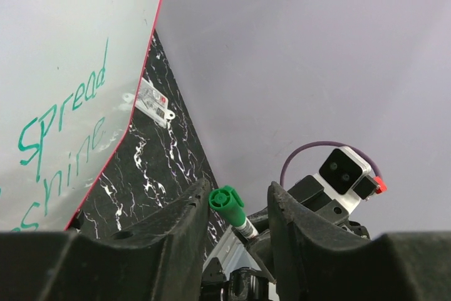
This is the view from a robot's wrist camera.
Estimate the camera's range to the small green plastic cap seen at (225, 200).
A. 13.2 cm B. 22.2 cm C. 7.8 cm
A. 13.2 cm

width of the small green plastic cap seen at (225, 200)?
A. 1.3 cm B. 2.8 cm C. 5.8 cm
A. 1.3 cm

